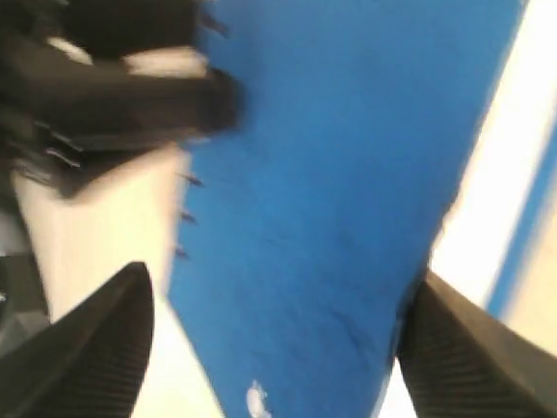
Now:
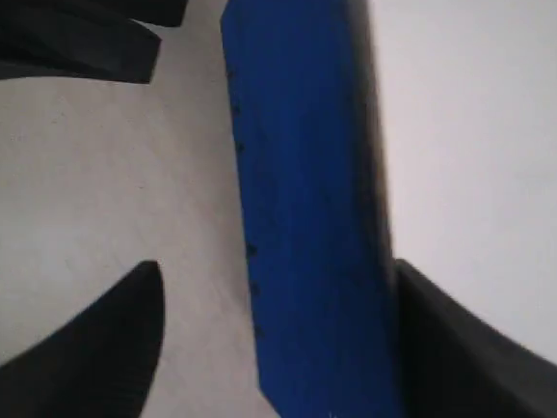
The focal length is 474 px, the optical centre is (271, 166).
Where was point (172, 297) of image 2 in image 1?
out of view
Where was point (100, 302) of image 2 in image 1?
on the gripper
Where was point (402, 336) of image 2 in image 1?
on the gripper
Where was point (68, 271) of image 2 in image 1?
out of view
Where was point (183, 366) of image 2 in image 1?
out of view
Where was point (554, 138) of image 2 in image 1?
out of view
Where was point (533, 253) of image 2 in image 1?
out of view
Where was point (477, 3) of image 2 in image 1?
out of view
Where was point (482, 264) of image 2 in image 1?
out of view
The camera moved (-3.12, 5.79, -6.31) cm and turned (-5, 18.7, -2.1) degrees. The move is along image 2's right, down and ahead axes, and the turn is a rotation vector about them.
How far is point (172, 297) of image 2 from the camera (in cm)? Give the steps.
In image 1: out of view, so can't triangulate
Depth by eye ≈ 28.6 cm
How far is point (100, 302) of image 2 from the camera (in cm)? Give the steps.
In image 1: it moves with the camera, so can't triangulate
Depth by eye ≈ 9.6 cm
